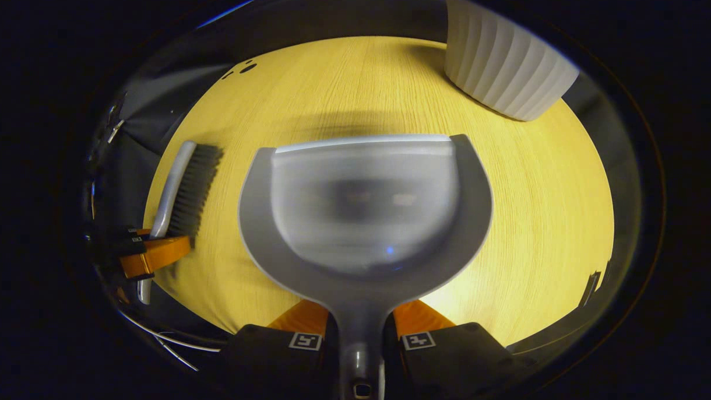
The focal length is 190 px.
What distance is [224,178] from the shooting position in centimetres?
22.6

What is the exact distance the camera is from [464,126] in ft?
0.69

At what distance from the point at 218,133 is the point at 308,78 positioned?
0.680 ft

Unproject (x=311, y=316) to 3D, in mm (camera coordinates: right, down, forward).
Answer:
(-26, 77, 88)

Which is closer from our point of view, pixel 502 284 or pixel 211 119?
pixel 502 284

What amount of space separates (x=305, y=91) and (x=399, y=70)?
0.17 metres

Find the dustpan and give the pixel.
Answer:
(365,207)

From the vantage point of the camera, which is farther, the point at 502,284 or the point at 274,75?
the point at 274,75

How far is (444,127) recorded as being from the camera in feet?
0.69

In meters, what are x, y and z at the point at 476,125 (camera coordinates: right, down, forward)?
(0.174, -0.125, 0.209)

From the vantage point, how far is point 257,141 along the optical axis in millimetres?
237

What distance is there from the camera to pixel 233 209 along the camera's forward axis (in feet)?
0.69

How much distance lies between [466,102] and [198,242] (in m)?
0.49

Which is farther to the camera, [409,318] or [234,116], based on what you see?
[234,116]

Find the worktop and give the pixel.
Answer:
[542,224]

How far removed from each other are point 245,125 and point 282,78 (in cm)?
15.4

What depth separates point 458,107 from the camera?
0.22 metres

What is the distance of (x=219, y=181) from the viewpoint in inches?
8.89

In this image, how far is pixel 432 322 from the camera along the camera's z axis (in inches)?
2.94

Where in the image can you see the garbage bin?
[504,65]
